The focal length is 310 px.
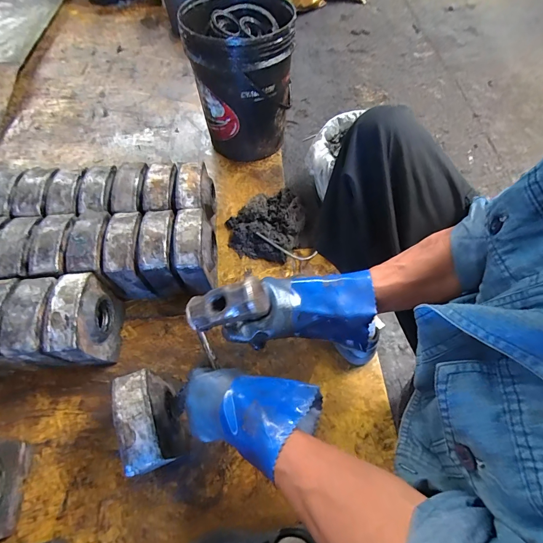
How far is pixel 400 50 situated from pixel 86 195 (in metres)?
1.62

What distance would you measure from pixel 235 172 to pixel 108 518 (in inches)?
37.17

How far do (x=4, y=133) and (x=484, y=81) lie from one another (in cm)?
195.5

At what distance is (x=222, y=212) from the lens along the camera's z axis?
97.8cm

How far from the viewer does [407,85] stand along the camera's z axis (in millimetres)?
1360

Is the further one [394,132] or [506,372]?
[394,132]

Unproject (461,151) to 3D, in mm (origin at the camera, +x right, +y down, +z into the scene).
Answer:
(709, -449, 1150)

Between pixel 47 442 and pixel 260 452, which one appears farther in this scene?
pixel 47 442

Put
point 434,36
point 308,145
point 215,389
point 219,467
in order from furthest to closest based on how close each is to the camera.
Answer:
point 434,36
point 308,145
point 219,467
point 215,389

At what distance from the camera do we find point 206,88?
0.89 metres

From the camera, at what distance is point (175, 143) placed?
1.14 m

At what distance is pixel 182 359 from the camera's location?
2.532 ft

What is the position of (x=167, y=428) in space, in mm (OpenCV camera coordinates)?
(-179, 272, 553)

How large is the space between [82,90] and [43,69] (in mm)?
280

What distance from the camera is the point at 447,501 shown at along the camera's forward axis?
9.12 inches

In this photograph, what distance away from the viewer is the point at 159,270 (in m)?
0.71

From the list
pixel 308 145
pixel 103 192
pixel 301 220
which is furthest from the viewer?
pixel 308 145

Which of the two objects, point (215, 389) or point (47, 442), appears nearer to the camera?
point (215, 389)

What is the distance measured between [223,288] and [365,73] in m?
1.49

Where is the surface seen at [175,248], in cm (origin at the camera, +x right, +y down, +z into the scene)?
(-21.4, -5.1, 71.2)

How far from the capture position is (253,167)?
1.08 metres

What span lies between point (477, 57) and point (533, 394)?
189.7 cm

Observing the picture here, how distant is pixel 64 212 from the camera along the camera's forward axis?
77.0cm
